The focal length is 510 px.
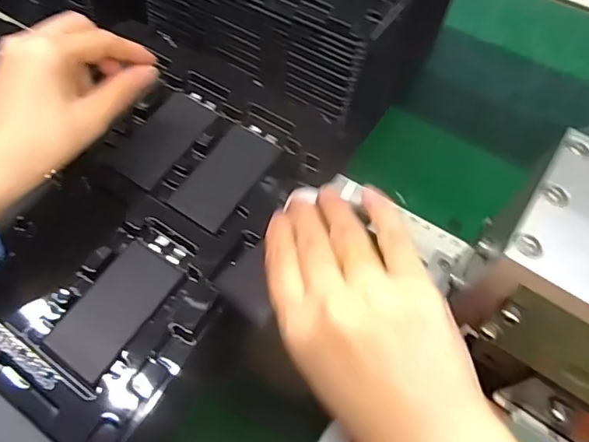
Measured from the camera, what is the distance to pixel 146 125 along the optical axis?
370mm

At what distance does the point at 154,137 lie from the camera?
1.202ft

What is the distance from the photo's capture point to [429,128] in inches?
21.92

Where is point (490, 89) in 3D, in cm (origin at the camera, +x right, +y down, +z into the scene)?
(22.6, -15.8, 62.3)

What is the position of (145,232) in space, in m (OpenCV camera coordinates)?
(-0.102, 0.007, 0.332)

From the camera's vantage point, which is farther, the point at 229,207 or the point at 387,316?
the point at 229,207

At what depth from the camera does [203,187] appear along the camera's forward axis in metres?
0.351

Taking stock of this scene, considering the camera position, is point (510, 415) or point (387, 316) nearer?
point (387, 316)

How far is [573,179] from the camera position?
0.235 metres

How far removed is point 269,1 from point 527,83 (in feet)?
1.238

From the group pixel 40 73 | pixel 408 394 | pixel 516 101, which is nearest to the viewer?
pixel 408 394

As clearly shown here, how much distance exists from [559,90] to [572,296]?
1.572 ft

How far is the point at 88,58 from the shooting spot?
284 millimetres

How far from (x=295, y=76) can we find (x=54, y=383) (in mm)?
279

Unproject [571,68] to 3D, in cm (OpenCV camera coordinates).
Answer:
(32.8, -18.7, 64.8)

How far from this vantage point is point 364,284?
22.7cm

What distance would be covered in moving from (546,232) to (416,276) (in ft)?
0.175

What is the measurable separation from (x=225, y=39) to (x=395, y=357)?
31.3 centimetres

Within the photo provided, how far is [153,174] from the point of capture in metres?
0.351

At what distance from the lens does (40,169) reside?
0.276 m

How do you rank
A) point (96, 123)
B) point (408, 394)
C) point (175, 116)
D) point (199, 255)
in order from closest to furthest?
1. point (408, 394)
2. point (96, 123)
3. point (199, 255)
4. point (175, 116)

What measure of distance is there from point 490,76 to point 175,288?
19.26 inches
